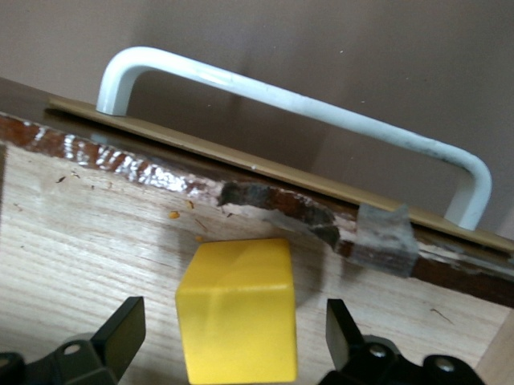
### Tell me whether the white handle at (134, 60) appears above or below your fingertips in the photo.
The white handle at (134, 60) appears above the fingertips in the photo.

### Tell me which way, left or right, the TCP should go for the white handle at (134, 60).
Left, as far as I can tell.

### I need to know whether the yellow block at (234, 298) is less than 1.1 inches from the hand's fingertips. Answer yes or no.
No.

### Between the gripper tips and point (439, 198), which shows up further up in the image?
Point (439, 198) is further up in the image.

